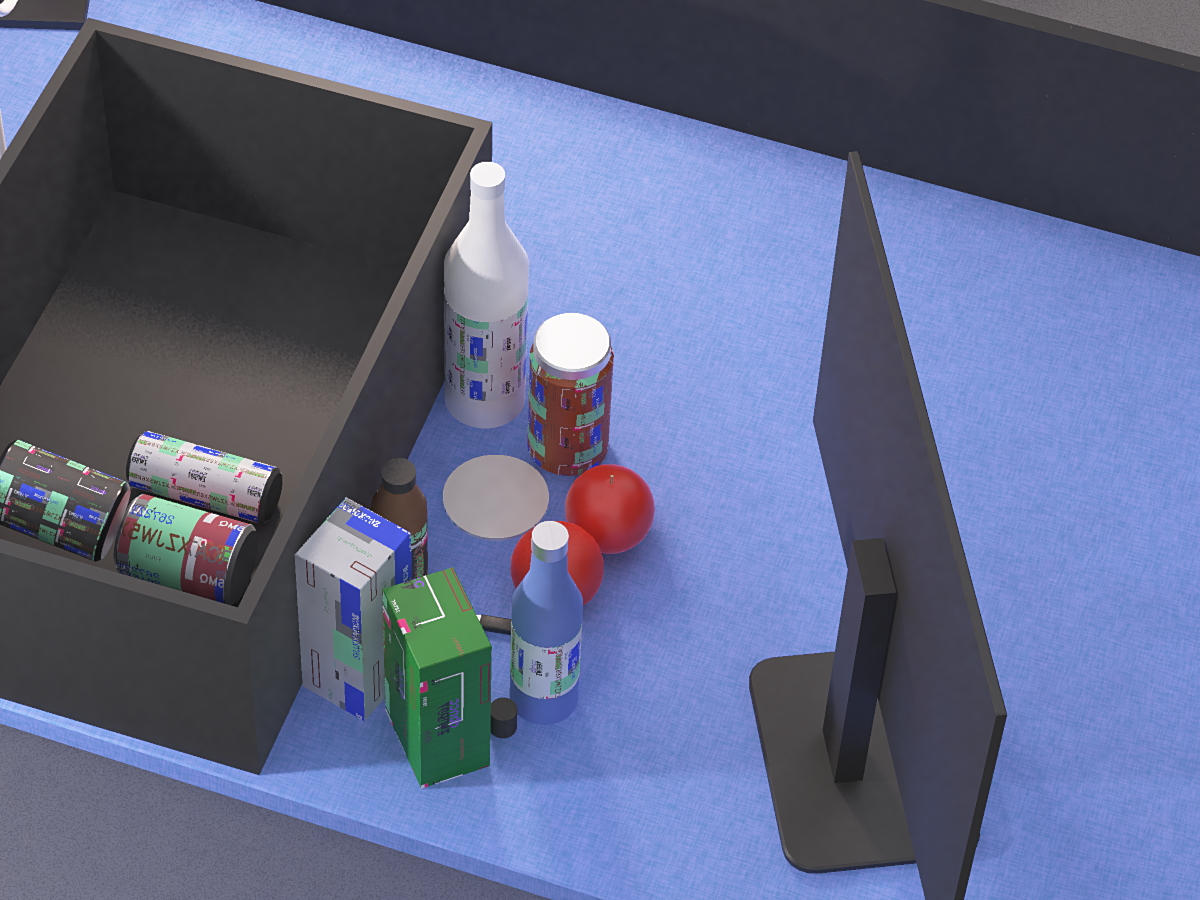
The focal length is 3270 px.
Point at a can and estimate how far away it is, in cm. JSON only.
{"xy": [186, 549], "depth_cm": 285.2}
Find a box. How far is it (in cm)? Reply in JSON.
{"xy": [348, 604], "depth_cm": 270.8}
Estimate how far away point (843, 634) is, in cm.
269.3
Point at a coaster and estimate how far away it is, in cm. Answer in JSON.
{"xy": [495, 497], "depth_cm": 298.5}
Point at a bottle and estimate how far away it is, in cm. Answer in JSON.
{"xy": [546, 632], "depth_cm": 272.8}
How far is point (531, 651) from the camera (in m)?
2.754
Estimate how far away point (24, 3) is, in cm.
335.5
